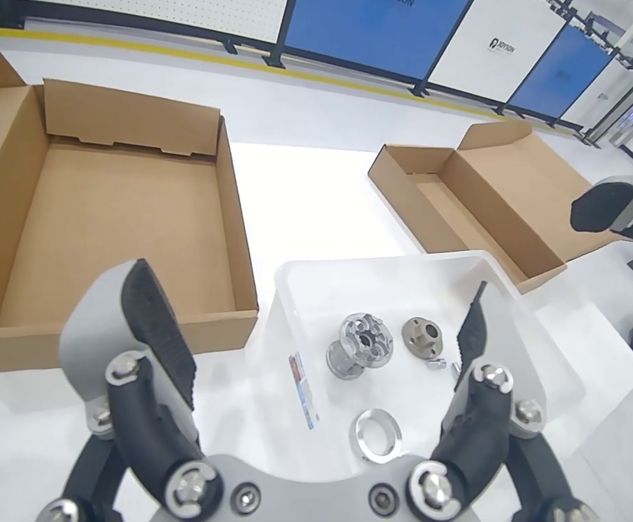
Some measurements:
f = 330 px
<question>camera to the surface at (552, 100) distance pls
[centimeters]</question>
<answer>approx. 339.2 centimeters</answer>
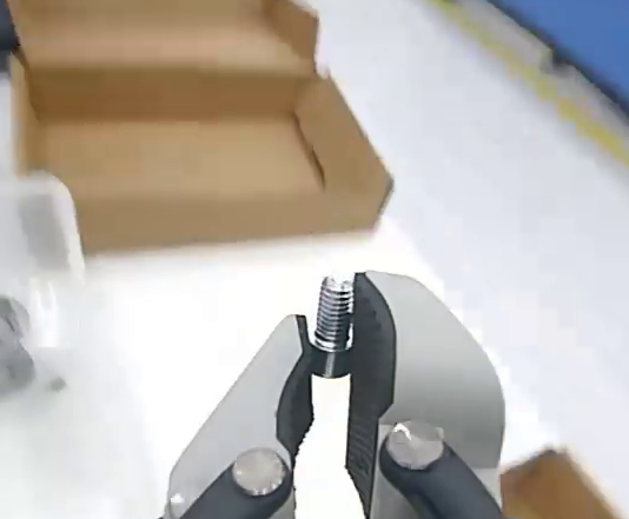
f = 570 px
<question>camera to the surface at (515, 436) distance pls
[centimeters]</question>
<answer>approx. 42.1 centimeters</answer>
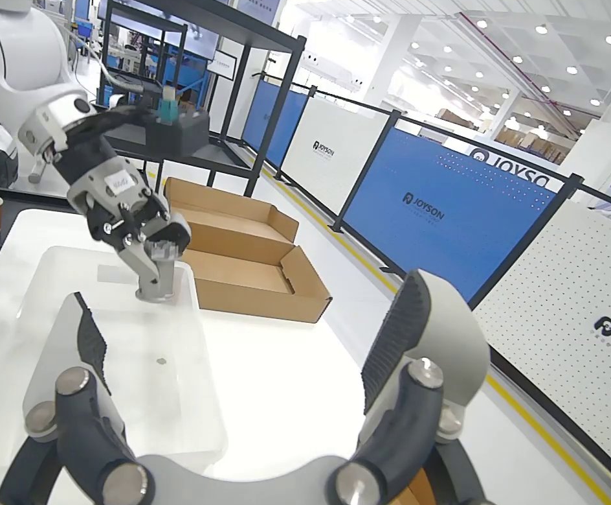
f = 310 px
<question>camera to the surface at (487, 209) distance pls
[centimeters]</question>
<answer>approx. 214.1 centimeters</answer>
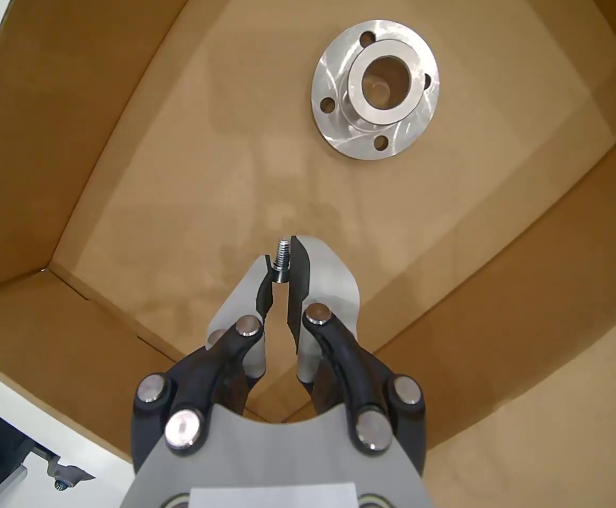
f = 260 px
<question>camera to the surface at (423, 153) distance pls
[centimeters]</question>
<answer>approx. 11.8 centimeters</answer>
